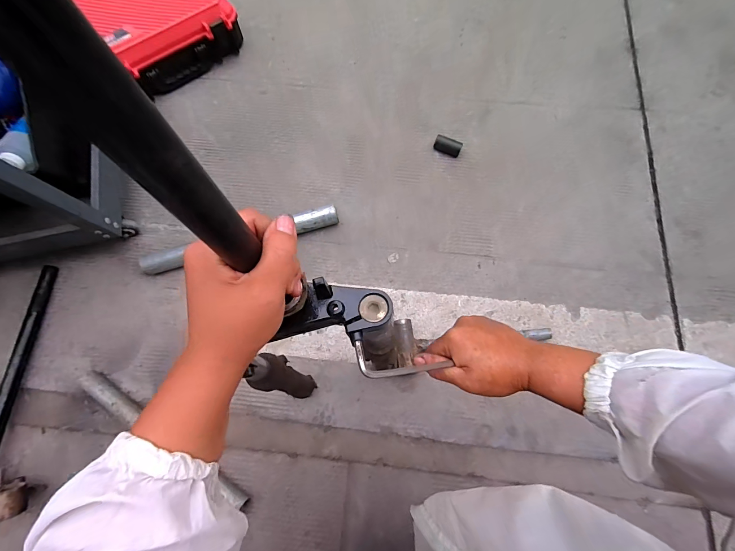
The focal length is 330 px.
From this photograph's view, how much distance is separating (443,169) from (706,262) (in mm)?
557

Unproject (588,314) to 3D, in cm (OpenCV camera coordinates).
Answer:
(43.1, 7.6, 64.5)

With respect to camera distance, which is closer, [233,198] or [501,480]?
[501,480]

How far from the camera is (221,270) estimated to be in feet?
0.688

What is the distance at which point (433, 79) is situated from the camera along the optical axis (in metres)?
0.800

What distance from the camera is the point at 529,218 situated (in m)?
0.690

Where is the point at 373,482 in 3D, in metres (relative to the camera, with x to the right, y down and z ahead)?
(0.011, 0.355, 0.569)

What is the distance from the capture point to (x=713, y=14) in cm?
80.4

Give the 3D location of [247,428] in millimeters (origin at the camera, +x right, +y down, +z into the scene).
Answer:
(-219, 280, 609)

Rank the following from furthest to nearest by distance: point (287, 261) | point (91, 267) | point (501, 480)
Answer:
1. point (91, 267)
2. point (501, 480)
3. point (287, 261)

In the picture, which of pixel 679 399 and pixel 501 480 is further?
pixel 501 480

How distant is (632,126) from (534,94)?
0.227 m

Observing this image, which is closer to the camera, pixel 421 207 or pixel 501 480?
pixel 501 480

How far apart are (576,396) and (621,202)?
0.603 metres

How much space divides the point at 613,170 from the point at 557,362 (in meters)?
0.621

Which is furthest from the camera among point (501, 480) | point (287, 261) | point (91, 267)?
point (91, 267)

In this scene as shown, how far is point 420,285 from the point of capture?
0.670 meters

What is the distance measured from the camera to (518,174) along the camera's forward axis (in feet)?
2.328

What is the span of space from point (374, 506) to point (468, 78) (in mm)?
925

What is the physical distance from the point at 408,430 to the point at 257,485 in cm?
27.6

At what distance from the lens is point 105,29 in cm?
71.0

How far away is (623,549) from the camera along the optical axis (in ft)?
0.561

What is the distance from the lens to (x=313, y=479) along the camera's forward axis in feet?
1.895
